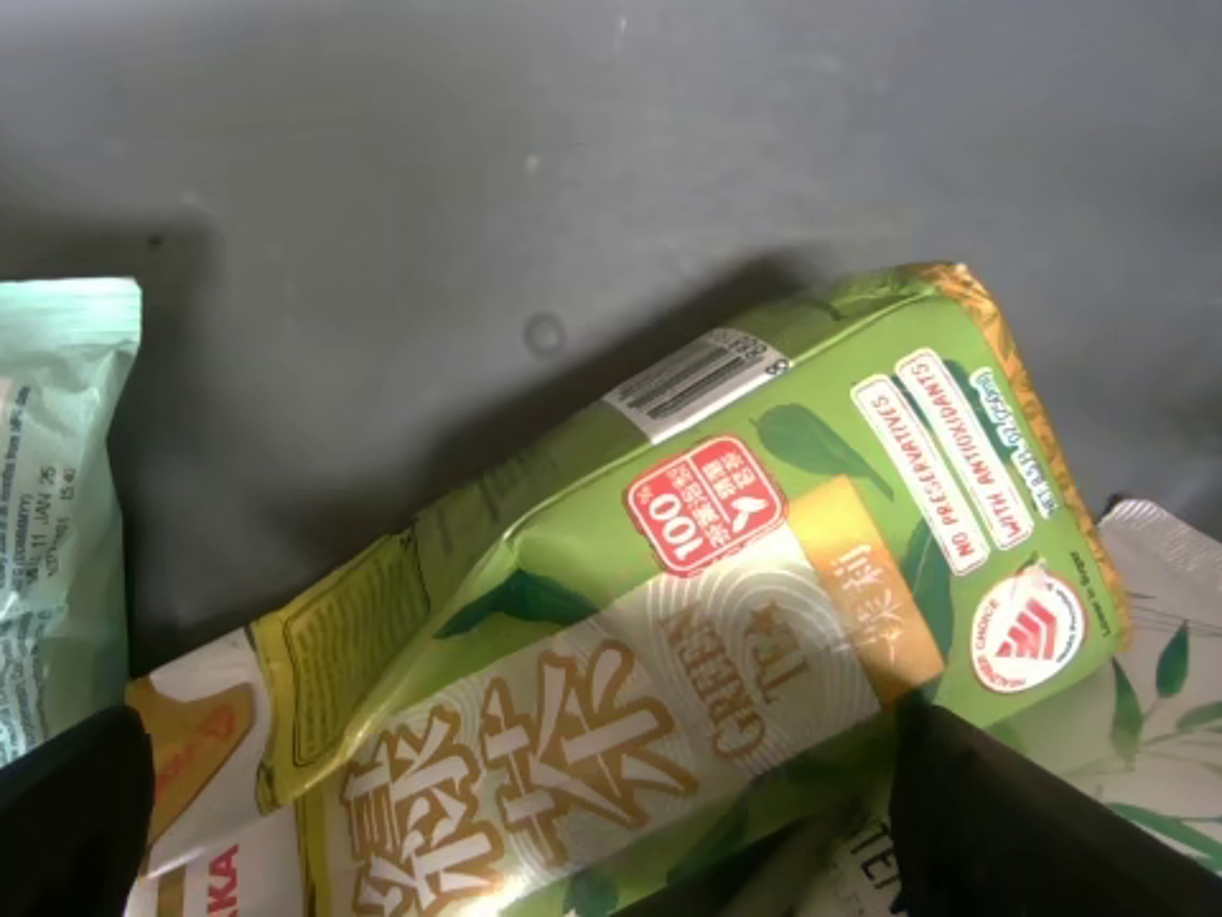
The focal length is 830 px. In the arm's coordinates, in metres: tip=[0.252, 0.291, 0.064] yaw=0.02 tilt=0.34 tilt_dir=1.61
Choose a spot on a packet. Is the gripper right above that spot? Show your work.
Packet: at (596, 666)
Where the gripper would land: (500, 754)
Error right in the image ≈ 0.011 m
Error up in the image ≈ 0.011 m
Image right, in the arm's axes = (cos(yaw), sin(yaw)) = (cos(0.02), sin(0.02)) = (1.000, 0.020)
Image up, in the arm's axes = (-sin(yaw), cos(yaw)) = (-0.020, 1.000)
Move = error right × image right + error up × image up = 0.011 × (1.000, 0.020) + 0.011 × (-0.020, 1.000) = (0.011, 0.011) m
Goal = tip + move = (0.252, 0.291) + (0.011, 0.011) = (0.263, 0.302) m
Distance to move = √(0.011² + 0.011²) = 0.016 m
Lined up (within 0.02 m)? 0.016 < 0.02, so yes
